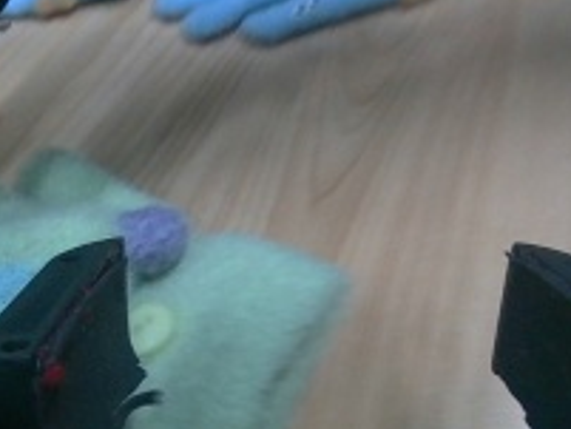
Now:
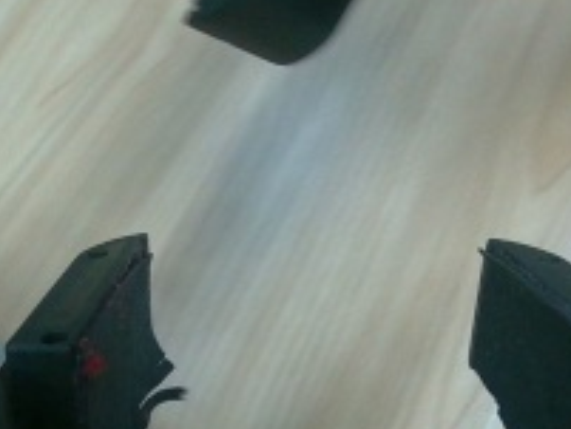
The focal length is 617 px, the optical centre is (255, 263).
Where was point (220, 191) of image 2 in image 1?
out of view
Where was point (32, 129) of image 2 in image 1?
out of view
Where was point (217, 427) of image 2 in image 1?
out of view
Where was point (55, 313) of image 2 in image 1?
on the gripper
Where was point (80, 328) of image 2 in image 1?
on the gripper
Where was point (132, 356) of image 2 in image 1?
on the gripper
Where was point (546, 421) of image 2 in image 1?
on the gripper
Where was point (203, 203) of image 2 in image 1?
out of view
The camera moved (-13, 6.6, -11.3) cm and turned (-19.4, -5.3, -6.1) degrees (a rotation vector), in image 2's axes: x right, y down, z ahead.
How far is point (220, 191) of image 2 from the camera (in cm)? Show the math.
Match in image 1: out of view, so can't triangulate
Depth ≈ 26.5 cm
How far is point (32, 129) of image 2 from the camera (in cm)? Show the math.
Match in image 1: out of view, so can't triangulate
Depth ≈ 29.4 cm
